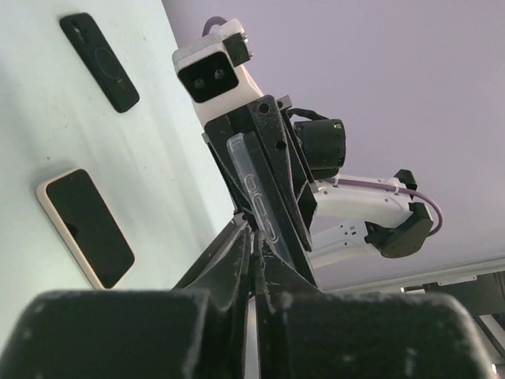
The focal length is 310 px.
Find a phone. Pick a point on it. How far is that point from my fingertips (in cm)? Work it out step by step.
Where the fingertips would meet: at (251, 228), depth ≈ 14.9 cm
Phone: at (71, 199), depth ≈ 35.9 cm
Forward = object depth - fingertip depth = 35.9 - 14.9 = 21.0 cm
Right of the fingertips ≈ -21.4 cm
Down from the fingertips ≈ -0.9 cm
Total distance = √(forward² + right² + down²) = √(21.0² + (-21.4)² + (-0.9)²) = 30.0 cm
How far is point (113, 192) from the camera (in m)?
0.443
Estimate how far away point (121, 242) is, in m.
0.417
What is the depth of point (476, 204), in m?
0.835
